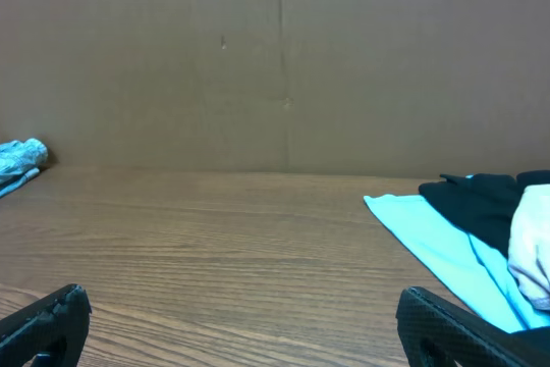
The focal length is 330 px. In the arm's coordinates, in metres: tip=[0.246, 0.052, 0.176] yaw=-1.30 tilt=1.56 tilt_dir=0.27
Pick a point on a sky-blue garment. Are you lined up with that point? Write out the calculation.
Sky-blue garment: at (468, 264)
Spot straight below the gripper: below the image
Gap right in the image ≈ 0.237 m
Gap up in the image ≈ 0.220 m
Image right, in the arm's axes = (cos(yaw), sin(yaw)) = (cos(-1.30), sin(-1.30)) = (0.267, -0.964)
Image up, in the arm's axes = (-sin(yaw), cos(yaw)) = (0.964, 0.267)
Move = gap right × image right + gap up × image up = 0.237 × (0.267, -0.964) + 0.220 × (0.964, 0.267) = (0.275, -0.170) m
Goal = tip + move = (0.246, 0.052) + (0.275, -0.170) = (0.521, -0.118) m
Distance to move = √(0.275² + (-0.170)²) = 0.323 m
Lined up (within 0.02 m)? 0.323 ≥ 0.02, so no
